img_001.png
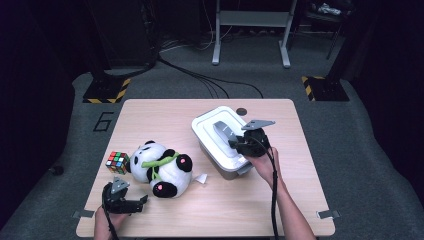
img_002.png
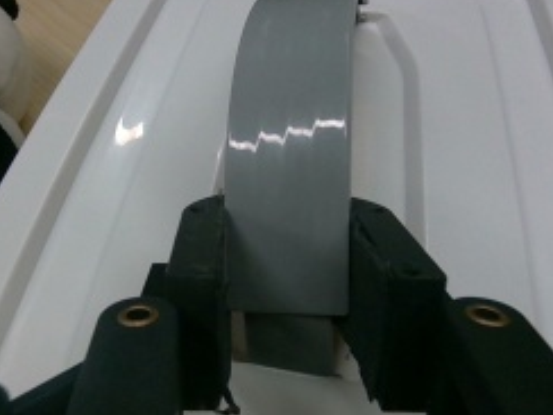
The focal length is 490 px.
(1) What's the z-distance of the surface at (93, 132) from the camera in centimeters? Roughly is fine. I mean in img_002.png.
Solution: 18 cm
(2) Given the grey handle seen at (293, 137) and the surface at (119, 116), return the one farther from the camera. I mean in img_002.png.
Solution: the surface at (119, 116)
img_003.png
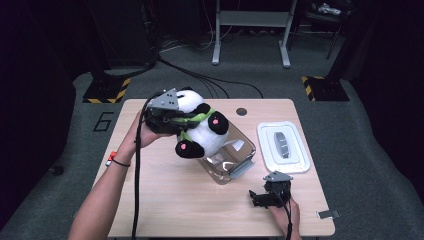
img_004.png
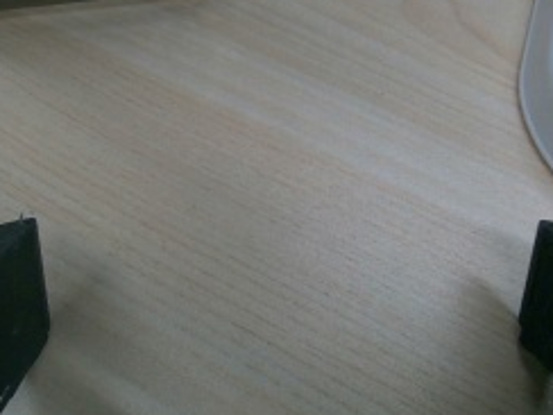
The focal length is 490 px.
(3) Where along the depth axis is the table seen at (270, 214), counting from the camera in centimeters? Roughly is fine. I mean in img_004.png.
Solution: 11 cm
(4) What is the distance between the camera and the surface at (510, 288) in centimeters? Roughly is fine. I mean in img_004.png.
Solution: 11 cm
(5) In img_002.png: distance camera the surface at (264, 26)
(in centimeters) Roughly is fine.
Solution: 13 cm
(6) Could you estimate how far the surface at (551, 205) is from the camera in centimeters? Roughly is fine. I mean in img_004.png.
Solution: 11 cm
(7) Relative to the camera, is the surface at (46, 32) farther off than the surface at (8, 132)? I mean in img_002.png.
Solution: yes
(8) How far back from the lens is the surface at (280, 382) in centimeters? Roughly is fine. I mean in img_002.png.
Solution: 12 cm
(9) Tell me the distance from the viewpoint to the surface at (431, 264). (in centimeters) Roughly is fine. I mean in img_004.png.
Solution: 11 cm
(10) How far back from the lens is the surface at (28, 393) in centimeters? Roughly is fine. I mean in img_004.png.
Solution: 9 cm
